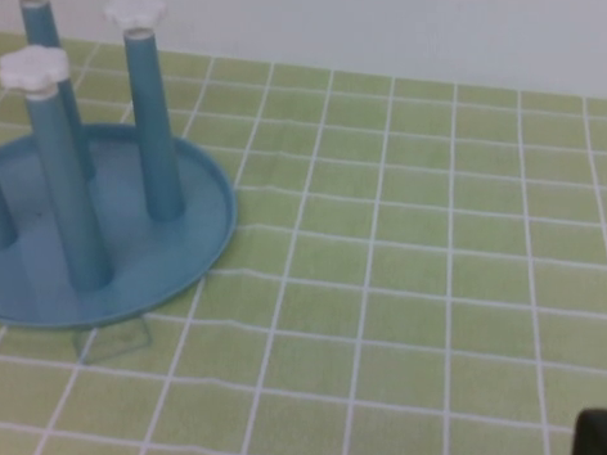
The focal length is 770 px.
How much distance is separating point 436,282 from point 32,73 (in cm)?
25.0

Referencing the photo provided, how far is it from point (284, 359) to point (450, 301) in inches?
4.15

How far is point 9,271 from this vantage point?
0.461m

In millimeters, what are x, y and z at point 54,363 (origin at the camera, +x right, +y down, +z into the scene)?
(-132, 72, 414)

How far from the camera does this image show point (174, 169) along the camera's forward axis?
0.483 meters

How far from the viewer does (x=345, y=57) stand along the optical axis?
2.065 feet

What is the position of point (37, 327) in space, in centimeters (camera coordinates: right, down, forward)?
(-14.4, 5.4, 42.5)

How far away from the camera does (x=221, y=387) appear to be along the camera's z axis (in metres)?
0.403

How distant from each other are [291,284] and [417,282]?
7.5 cm

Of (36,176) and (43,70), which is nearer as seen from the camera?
(43,70)

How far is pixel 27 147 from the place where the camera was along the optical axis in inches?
21.47

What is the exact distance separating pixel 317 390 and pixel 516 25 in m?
0.336

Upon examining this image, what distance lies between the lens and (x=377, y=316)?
441mm

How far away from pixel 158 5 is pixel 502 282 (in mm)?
250

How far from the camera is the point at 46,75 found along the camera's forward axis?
357 mm

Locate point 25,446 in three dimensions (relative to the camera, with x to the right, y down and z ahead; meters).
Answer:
(-0.134, 0.106, 0.376)

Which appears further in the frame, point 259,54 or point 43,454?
point 259,54

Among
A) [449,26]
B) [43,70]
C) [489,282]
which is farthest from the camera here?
[449,26]

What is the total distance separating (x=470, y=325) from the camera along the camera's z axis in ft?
1.434

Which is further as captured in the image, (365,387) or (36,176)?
(36,176)

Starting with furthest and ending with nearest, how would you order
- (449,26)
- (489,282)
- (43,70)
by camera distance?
(449,26) > (489,282) > (43,70)

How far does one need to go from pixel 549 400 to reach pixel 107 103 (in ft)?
1.268

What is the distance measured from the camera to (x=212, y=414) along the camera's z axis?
1.283ft
